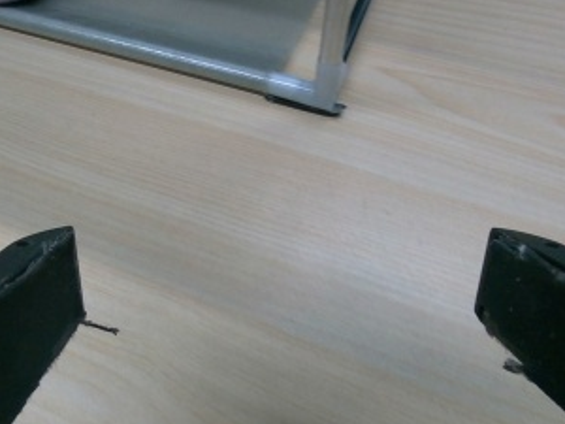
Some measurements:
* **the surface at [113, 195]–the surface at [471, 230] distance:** 0.154 m
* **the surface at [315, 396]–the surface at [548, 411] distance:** 0.077 m
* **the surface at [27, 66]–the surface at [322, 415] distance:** 0.227 m
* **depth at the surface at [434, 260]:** 0.170 m
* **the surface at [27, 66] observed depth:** 0.213 m
